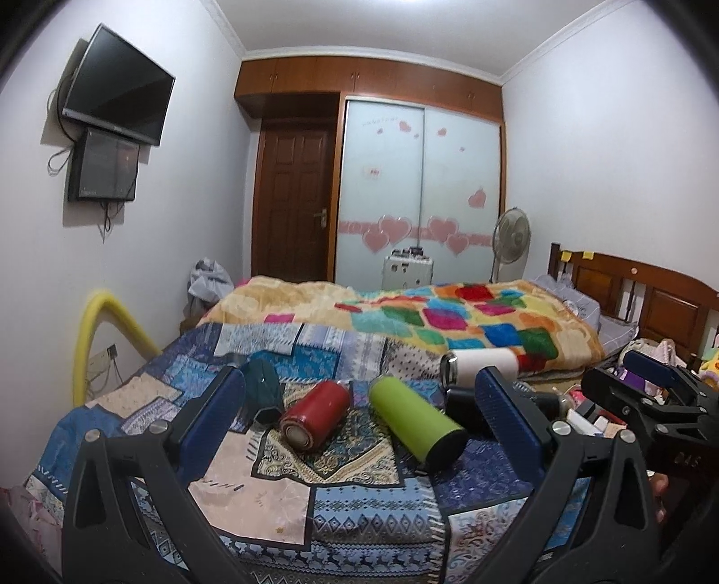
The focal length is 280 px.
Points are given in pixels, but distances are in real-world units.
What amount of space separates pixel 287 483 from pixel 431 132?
2.544 meters

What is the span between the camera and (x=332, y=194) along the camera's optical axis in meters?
2.171

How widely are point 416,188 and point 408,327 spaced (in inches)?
67.66

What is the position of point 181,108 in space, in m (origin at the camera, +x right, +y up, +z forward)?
(-1.146, 1.167, 1.204)

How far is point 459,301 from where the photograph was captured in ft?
3.804

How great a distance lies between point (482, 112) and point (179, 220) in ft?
8.865

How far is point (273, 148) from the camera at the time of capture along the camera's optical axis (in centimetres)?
263.7

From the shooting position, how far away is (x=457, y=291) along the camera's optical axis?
1.272 metres

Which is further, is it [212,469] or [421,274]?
[421,274]

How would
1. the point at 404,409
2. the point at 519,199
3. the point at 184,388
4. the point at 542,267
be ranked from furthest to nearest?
the point at 519,199
the point at 542,267
the point at 184,388
the point at 404,409

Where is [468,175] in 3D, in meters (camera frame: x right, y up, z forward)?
(0.962, 1.021, 2.186)

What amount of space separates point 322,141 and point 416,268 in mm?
1781

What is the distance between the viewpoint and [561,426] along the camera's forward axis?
63mm

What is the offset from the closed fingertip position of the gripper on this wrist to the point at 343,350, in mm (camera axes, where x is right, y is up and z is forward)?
(-41, -119, 558)

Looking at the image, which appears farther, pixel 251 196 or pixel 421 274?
pixel 251 196

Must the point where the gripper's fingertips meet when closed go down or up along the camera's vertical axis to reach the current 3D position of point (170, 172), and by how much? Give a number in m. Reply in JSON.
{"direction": "up", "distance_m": 0.759}

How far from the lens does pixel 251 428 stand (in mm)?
335

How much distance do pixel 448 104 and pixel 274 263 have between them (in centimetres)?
239.6

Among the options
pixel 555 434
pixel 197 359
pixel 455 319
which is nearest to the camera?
pixel 555 434

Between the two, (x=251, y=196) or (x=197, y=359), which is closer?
(x=197, y=359)

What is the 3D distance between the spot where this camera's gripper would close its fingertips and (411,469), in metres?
0.249

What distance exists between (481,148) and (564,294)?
1.631 m

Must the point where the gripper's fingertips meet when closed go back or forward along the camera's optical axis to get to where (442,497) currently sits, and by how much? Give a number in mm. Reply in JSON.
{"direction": "forward", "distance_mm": 104}

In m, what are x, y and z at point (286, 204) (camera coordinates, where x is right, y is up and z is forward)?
(-0.786, 0.908, 2.782)

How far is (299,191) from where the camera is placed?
2.756 metres

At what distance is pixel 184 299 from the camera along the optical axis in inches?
64.87

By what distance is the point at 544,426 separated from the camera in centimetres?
6.6
